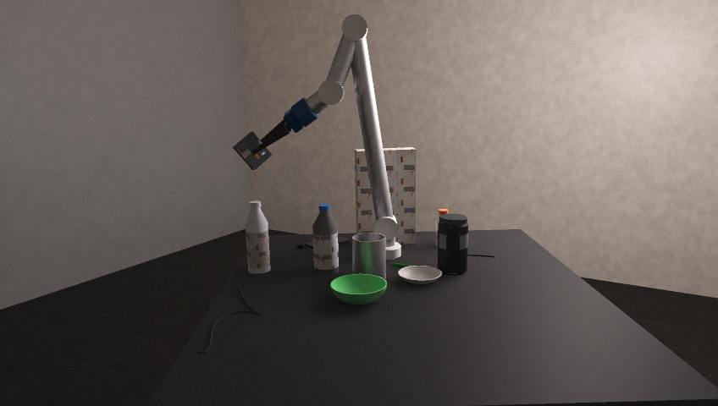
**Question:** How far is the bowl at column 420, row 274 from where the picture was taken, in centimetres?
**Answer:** 136

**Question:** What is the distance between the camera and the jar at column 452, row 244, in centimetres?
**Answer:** 134

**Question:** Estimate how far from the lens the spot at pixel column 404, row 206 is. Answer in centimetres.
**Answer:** 163

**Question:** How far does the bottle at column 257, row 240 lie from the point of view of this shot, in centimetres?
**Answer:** 139

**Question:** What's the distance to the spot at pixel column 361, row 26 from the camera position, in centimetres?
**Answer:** 137

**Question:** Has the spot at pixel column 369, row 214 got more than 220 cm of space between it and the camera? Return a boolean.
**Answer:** false

